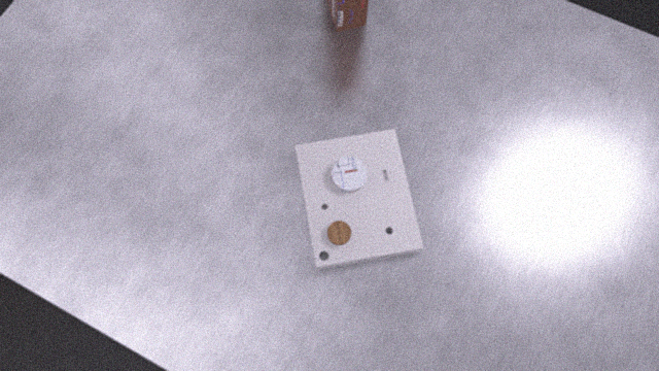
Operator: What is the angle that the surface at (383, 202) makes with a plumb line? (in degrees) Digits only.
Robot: 90
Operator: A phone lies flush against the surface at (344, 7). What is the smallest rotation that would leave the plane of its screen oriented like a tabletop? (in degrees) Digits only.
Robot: 90
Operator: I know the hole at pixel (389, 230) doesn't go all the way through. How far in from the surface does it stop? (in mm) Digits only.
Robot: 13
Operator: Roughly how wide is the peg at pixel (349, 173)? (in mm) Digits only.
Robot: 49
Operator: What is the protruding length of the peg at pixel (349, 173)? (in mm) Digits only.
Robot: 11
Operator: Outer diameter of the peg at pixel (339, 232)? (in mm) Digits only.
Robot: 33
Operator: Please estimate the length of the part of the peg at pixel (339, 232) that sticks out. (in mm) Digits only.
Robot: 8
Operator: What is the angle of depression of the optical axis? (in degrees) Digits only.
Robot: 71
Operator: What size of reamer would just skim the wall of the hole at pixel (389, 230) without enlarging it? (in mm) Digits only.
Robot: 11
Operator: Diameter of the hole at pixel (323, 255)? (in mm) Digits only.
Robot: 13
